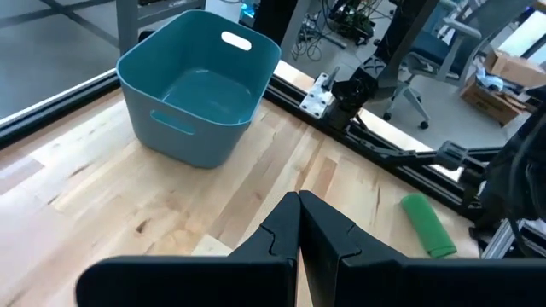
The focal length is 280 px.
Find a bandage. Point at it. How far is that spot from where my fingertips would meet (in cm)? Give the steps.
Where the fingertips would meet: pixel (300, 204), depth ≈ 11.0 cm
Bandage: pixel (426, 223), depth ≈ 49.7 cm
Forward = object depth − fingertip depth = 49.7 − 11.0 = 38.7 cm
Right of the fingertips ≈ 26.5 cm
Down from the fingertips ≈ 10.4 cm
Total distance = √(forward² + right² + down²) = √(38.7² + 26.5² + 10.4²) = 48.0 cm
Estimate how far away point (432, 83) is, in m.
3.30
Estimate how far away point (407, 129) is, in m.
2.41
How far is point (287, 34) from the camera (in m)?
2.22
